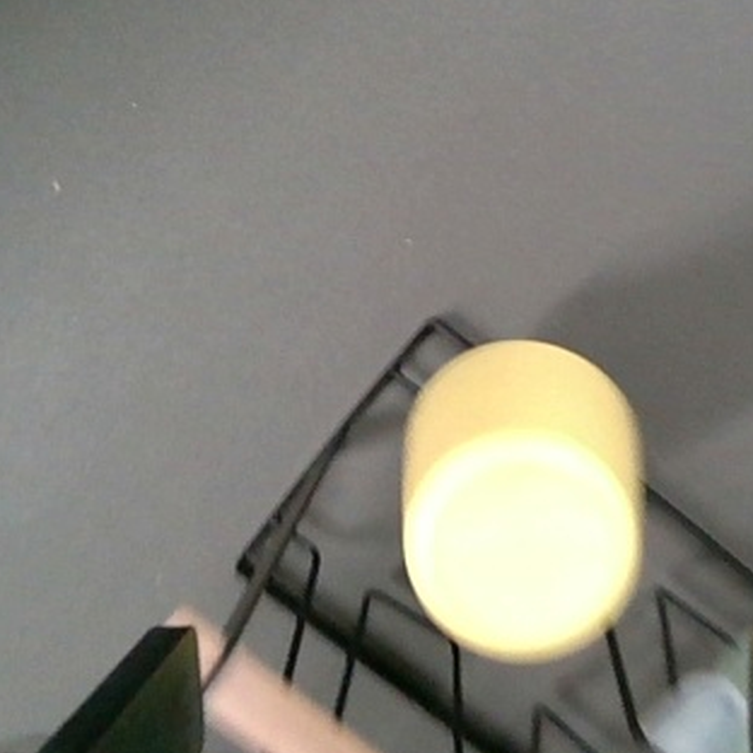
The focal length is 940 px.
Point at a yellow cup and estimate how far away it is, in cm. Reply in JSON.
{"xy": [524, 495], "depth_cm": 21.8}
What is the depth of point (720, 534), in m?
0.39
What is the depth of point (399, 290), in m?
0.36
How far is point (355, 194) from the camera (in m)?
0.36
